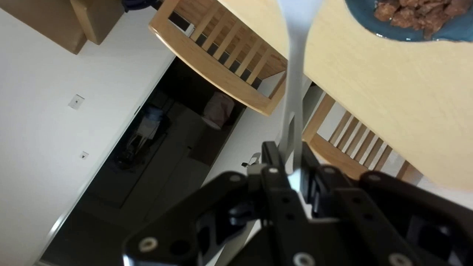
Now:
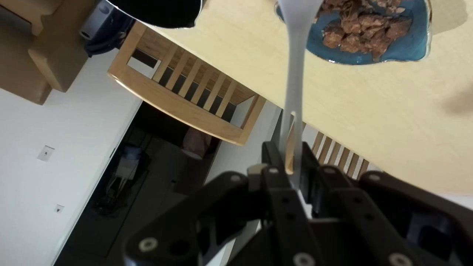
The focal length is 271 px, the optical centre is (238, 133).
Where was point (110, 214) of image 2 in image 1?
[128, 168]
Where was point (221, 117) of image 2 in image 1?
[251, 85]
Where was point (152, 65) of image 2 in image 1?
[184, 28]
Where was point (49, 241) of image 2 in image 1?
[73, 183]
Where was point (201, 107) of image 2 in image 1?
[233, 72]
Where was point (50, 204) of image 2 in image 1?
[75, 150]
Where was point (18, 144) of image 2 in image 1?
[52, 89]
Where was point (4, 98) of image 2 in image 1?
[42, 44]
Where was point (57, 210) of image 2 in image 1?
[82, 156]
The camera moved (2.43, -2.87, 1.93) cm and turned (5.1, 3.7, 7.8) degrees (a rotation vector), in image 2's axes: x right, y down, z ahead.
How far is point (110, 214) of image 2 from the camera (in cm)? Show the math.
In image 1: (128, 168)
Lens distortion: small
Corrected for the turn = (128, 168) rotated by (-5.1, -3.7, -7.8) degrees = (113, 211)
Parallax in x = 113 - 110 = 3 px, too small to triangulate
Depth by eye: about 342.4 cm
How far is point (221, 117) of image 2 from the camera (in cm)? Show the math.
In image 1: (251, 85)
Lens distortion: small
Corrected for the turn = (251, 85) rotated by (-5.1, -3.7, -7.8) degrees = (229, 109)
Parallax in x = 229 - 221 = 8 px, too small to triangulate
Depth by eye: about 91.7 cm
